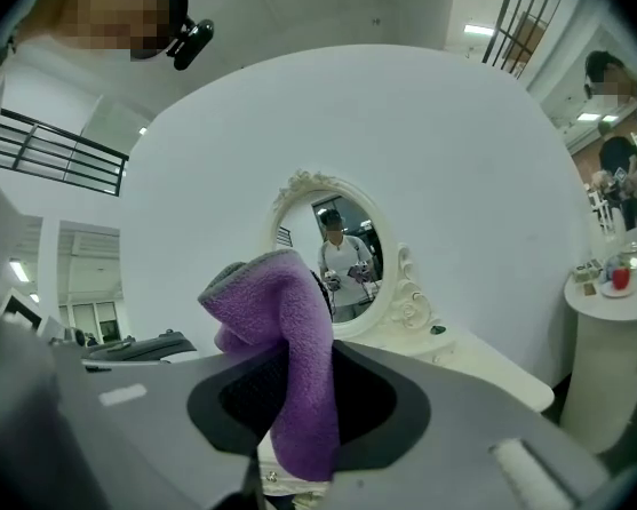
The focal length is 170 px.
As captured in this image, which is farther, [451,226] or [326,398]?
[451,226]

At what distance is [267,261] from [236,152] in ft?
3.360

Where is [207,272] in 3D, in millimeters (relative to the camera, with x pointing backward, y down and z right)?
(-837, 94, -601)

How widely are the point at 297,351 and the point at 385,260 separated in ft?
1.979

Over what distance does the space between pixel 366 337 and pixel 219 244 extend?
822 millimetres

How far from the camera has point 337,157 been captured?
687 millimetres

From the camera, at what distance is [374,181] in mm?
642

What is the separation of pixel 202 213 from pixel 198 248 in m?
0.207

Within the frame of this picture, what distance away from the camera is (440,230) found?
57.0 centimetres

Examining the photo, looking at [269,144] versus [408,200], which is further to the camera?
[269,144]

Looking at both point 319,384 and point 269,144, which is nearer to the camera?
point 319,384

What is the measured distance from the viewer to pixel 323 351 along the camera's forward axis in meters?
0.093

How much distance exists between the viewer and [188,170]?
95.3 centimetres

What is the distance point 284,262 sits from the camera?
10.9cm

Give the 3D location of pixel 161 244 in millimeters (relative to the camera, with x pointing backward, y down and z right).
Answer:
(-990, -85, -1133)

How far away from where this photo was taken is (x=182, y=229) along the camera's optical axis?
92.0 cm

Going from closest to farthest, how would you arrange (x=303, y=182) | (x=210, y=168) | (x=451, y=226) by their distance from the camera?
1. (x=451, y=226)
2. (x=303, y=182)
3. (x=210, y=168)

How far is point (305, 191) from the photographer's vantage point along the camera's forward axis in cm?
72.6

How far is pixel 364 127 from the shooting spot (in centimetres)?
66.9

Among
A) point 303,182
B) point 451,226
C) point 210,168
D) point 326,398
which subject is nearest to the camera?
point 326,398

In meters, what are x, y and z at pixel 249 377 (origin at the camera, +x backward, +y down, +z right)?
(-0.063, 0.054, -0.030)

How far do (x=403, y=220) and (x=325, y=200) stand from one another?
0.328 metres

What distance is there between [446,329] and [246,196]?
1020mm
